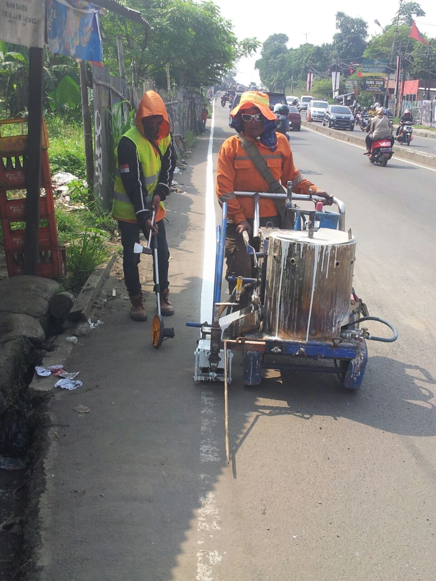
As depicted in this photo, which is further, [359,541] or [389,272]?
[389,272]

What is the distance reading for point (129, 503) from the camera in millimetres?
3074

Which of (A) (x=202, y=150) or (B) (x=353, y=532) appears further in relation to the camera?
(A) (x=202, y=150)

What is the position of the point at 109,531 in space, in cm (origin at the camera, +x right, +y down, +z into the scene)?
(-51, 113, 287)

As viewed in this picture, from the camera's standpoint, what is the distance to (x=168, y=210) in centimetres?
1092

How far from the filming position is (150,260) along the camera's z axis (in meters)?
7.84

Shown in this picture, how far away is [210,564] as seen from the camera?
2688 millimetres

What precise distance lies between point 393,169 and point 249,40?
1921cm

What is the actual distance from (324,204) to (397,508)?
2607 mm

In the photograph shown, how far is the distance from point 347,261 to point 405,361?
1.36 meters

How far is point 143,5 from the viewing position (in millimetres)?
24812

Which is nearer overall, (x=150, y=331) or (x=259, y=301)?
(x=259, y=301)

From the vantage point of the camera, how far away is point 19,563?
9.05 ft

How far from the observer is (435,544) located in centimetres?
287

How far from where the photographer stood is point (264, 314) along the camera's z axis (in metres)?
4.28

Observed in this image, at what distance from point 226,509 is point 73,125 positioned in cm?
1473

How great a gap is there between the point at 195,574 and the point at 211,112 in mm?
54785

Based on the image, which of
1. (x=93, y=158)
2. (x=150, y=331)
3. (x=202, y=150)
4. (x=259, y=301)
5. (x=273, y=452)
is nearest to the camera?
(x=273, y=452)

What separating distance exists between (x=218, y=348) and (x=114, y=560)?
1.79 meters

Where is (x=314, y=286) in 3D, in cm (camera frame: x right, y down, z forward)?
(63, -3, 398)

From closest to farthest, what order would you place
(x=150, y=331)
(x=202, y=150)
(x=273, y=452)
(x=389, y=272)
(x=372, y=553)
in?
(x=372, y=553), (x=273, y=452), (x=150, y=331), (x=389, y=272), (x=202, y=150)

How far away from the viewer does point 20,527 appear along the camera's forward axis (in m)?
3.03

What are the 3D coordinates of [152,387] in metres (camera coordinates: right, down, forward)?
(-0.47, 0.69, 4.34)
